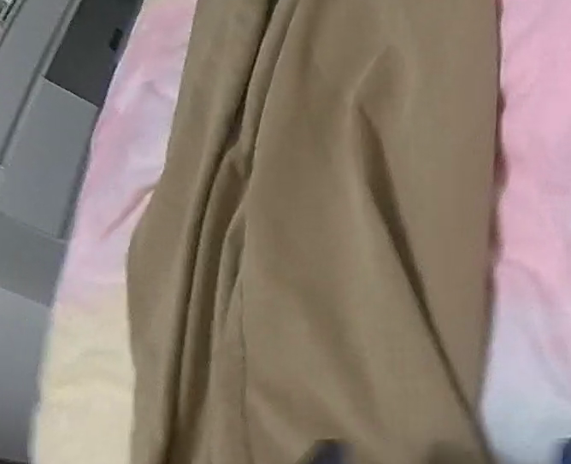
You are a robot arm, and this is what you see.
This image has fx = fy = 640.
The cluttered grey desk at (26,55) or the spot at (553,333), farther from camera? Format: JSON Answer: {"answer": "cluttered grey desk at (26,55)"}
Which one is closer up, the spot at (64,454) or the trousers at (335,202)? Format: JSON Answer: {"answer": "trousers at (335,202)"}
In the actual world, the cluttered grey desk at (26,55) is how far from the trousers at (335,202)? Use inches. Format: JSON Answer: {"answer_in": 56.3}
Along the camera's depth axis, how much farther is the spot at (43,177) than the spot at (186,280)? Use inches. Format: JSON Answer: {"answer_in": 41.4}
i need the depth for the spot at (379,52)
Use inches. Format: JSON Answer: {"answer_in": 11.1}
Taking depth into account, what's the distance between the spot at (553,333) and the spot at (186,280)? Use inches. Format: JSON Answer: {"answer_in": 7.8}
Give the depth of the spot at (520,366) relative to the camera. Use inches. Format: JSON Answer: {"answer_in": 7.3}
